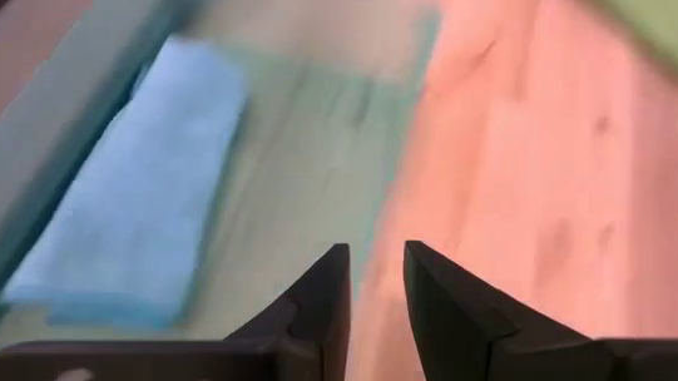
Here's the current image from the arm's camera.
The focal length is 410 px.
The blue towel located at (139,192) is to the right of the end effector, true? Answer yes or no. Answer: no
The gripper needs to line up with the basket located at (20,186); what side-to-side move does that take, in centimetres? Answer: 17 centimetres to the left
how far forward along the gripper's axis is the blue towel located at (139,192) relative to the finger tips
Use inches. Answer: 3 inches
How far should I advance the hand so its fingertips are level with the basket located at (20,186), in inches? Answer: 4 inches
